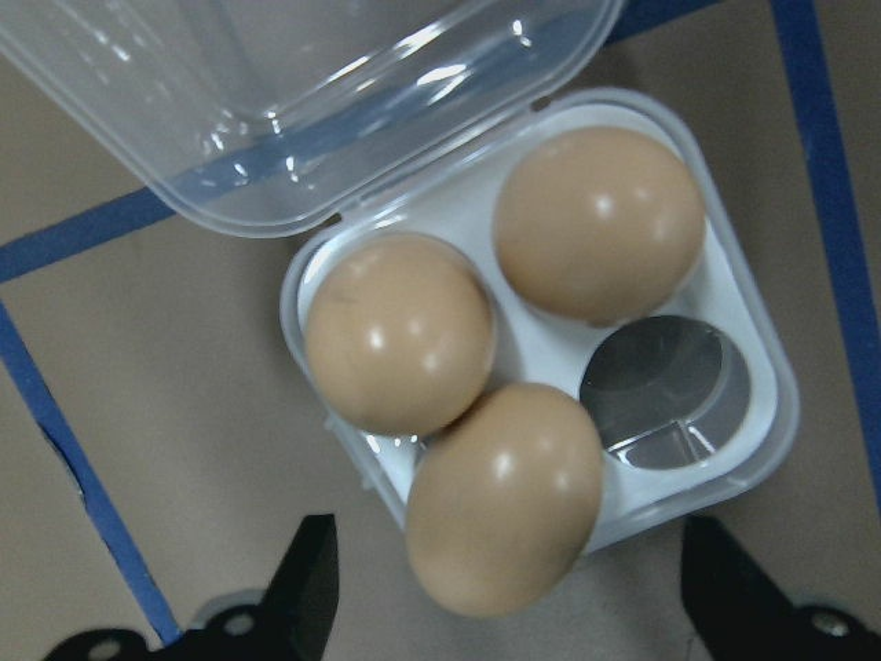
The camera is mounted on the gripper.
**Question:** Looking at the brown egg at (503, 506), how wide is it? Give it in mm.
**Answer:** 39

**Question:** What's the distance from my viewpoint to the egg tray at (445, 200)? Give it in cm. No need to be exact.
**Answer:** 14

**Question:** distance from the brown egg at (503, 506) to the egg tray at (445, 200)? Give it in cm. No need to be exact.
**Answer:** 7

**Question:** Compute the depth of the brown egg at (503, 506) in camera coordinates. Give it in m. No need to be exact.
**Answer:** 0.13

